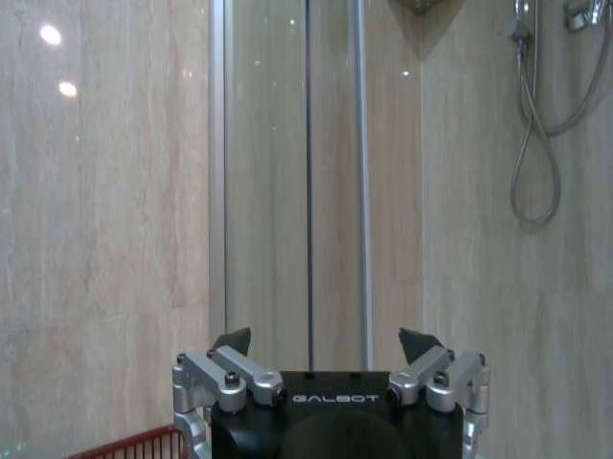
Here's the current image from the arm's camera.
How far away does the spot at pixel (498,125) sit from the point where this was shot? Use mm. ~1016mm
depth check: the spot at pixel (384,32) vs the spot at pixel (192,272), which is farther The spot at pixel (384,32)
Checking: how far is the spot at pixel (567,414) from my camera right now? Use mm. ~855mm
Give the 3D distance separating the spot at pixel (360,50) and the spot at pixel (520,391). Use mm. ~940mm
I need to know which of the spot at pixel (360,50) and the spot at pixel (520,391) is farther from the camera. The spot at pixel (520,391)
